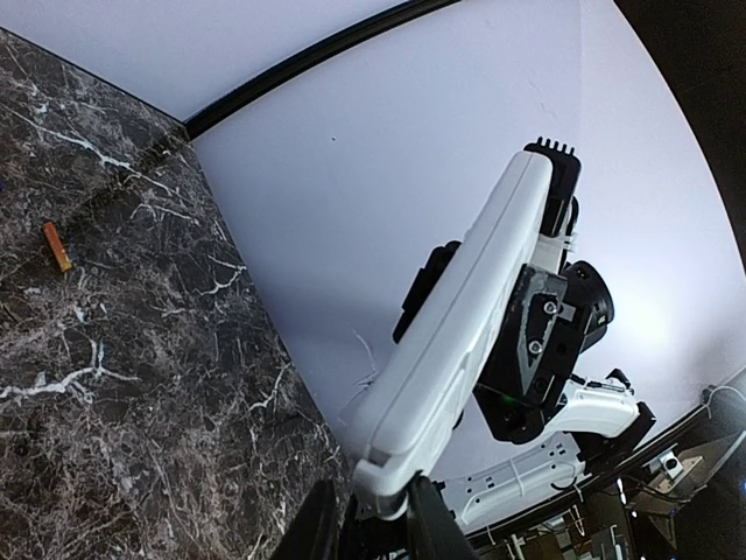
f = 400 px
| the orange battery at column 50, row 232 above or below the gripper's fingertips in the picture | above |
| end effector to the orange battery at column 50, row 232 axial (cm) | 18 |
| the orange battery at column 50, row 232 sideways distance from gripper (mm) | left by 258 |
